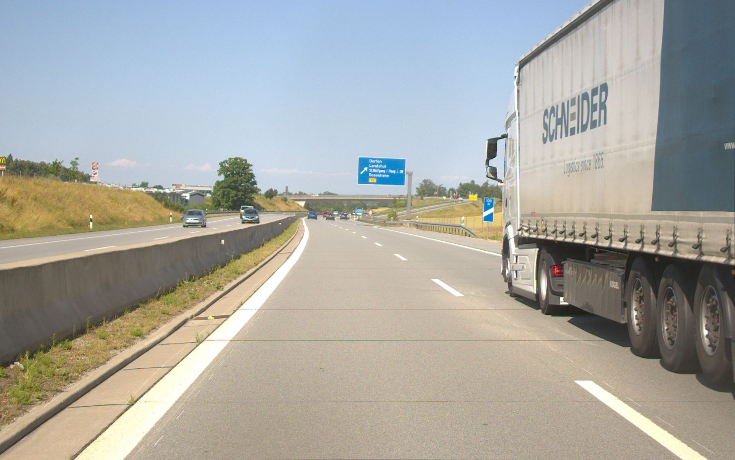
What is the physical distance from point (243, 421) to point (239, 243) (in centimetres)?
2821

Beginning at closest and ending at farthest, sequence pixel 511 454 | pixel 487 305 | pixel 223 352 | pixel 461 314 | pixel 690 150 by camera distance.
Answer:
pixel 511 454 < pixel 690 150 < pixel 223 352 < pixel 461 314 < pixel 487 305

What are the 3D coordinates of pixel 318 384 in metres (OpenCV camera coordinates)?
(-0.41, 1.39, 11.57)

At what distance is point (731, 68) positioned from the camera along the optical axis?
1060 cm

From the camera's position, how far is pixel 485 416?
9.92m

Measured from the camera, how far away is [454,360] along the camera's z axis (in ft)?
43.9

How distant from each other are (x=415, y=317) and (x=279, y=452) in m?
10.5

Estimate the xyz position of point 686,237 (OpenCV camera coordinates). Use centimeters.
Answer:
(290, 11, 1184)

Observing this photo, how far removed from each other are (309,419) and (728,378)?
11.9 feet

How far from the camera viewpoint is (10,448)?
8499mm

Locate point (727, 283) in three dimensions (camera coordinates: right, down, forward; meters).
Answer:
(3.04, 0.49, 11.00)

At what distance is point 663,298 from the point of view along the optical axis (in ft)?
42.4

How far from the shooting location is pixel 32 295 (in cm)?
1325

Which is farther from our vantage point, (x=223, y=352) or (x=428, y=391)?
(x=223, y=352)

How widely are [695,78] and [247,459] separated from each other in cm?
585

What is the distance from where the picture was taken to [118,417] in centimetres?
984

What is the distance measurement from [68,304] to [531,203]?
948 centimetres

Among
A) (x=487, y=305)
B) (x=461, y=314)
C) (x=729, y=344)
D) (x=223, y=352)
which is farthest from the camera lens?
(x=487, y=305)

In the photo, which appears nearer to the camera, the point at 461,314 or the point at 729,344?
the point at 729,344

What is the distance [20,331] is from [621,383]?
5612 millimetres

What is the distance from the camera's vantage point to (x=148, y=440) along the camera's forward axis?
28.8ft

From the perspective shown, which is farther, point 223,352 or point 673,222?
point 223,352

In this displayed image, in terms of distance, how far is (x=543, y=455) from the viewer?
324 inches
